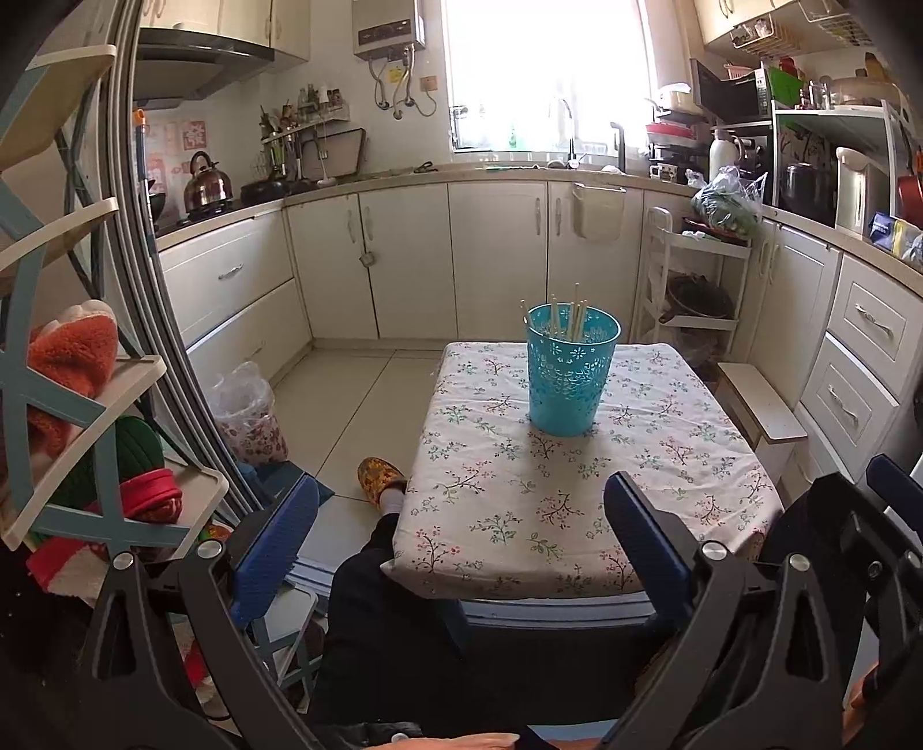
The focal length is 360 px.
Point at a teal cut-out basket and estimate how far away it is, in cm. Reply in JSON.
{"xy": [569, 373], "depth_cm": 42.6}
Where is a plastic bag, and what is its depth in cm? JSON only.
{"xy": [241, 399], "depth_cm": 90.8}
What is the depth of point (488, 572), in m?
0.319
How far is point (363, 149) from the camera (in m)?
1.573
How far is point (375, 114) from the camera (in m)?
1.464
